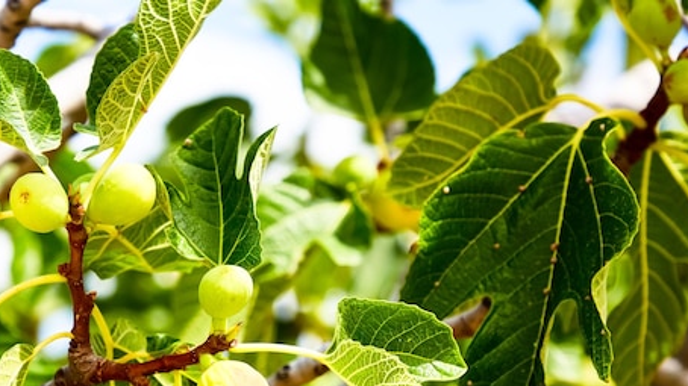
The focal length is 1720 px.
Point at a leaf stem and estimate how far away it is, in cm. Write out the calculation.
Position in the image: (279, 350)
Opposite edges: (231, 347), (325, 354)
Size in pixels = √((325 − 231)² + (354 − 347)²) = 94 px
Real size ≈ 3.7 cm
Depth = focal length × real size ÷ size in pixels = 1720 × 3.7 ÷ 94 = 67.7 cm
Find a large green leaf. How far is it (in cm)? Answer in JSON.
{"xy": [522, 267], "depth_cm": 78.3}
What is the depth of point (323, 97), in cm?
101.8
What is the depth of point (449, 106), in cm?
85.5
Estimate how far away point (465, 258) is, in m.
0.787
